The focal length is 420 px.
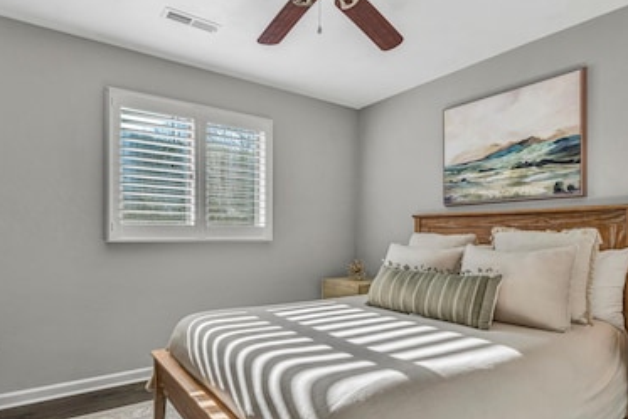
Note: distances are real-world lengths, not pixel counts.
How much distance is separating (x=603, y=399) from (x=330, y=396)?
1469mm

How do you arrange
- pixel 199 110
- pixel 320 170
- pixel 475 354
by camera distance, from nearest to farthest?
pixel 475 354 → pixel 199 110 → pixel 320 170

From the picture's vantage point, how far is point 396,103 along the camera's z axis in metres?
4.30

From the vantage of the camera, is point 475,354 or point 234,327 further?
point 234,327

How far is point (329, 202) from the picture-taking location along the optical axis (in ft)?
14.7

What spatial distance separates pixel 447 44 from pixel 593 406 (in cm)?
259

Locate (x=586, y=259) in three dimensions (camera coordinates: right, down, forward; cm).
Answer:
(156, 29, 226)

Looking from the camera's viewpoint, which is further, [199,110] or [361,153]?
[361,153]

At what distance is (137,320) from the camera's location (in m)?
3.34

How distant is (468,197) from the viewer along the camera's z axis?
11.3 ft

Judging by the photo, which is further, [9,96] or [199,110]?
[199,110]

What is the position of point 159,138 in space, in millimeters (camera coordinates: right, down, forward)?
(-1224, -547, 3487)

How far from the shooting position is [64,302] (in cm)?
308

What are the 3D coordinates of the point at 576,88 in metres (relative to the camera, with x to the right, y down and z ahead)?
(1.79, -0.81, 2.79)

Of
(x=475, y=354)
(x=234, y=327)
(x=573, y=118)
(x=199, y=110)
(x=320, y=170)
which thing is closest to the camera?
(x=475, y=354)

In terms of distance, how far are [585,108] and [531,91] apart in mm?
415

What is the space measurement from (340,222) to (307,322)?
2.39m

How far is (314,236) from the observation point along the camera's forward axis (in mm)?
4362

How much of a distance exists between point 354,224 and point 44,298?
2.93 m

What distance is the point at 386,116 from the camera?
4.42 meters

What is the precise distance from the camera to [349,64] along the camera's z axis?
3.60 meters

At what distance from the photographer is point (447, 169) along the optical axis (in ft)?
12.0

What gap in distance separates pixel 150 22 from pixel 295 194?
1.90 m
